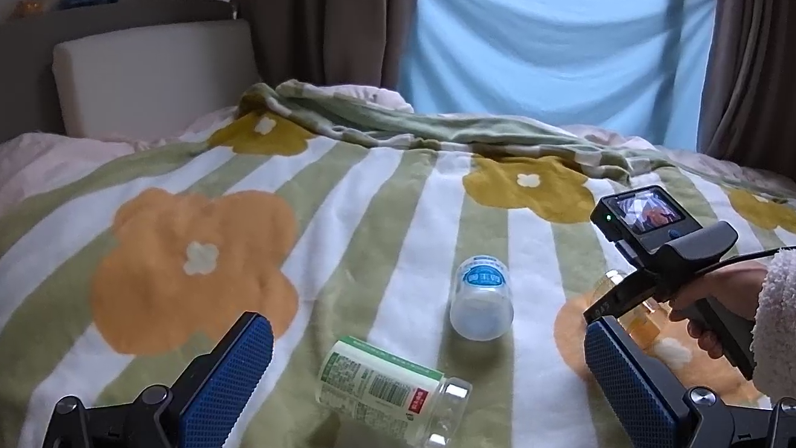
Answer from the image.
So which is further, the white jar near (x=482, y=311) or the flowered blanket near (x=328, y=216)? The flowered blanket is farther.
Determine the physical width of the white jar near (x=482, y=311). The white jar near (x=482, y=311): about 5.7cm.
